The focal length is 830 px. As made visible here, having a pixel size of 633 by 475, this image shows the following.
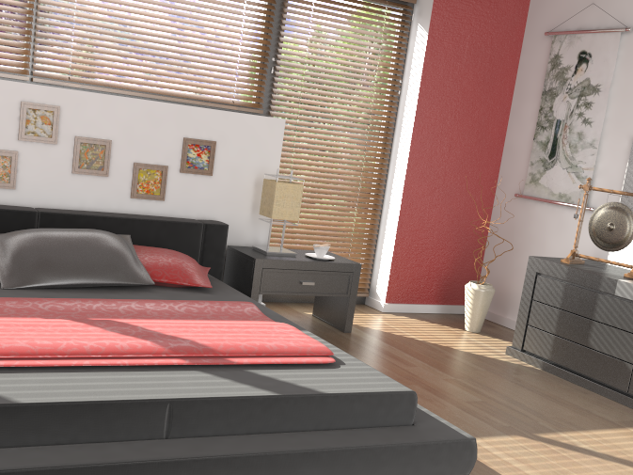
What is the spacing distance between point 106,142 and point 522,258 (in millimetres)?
2922

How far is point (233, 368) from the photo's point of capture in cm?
287

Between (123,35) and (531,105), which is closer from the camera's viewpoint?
(123,35)

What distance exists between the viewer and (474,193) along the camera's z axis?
598cm

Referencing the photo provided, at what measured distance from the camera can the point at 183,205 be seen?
4.81 meters

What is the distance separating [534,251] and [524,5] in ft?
5.55

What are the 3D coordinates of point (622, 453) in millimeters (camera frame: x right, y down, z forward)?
(1281, 910, 3536)

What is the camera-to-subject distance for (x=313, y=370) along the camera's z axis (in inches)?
118

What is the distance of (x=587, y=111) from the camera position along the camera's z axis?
5377 mm

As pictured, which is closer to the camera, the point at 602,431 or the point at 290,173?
the point at 602,431

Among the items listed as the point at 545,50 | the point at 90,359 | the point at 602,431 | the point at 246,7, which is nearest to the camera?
the point at 90,359

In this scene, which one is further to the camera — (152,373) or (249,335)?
(249,335)

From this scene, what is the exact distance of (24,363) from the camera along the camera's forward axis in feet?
8.29

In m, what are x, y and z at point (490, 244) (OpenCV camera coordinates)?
(1.25, 0.05, 6.08)

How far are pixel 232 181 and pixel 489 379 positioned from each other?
1.85m

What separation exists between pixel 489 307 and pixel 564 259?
1247mm

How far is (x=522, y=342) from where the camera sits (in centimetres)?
496

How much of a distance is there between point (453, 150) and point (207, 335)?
3209mm

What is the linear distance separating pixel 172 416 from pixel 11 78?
108 inches

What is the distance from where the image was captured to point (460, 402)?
393cm

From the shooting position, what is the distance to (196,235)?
468 centimetres

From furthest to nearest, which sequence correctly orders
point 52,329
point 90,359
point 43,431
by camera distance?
point 52,329 > point 90,359 > point 43,431

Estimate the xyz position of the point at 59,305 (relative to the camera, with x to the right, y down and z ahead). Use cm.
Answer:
(-102, 27, 326)
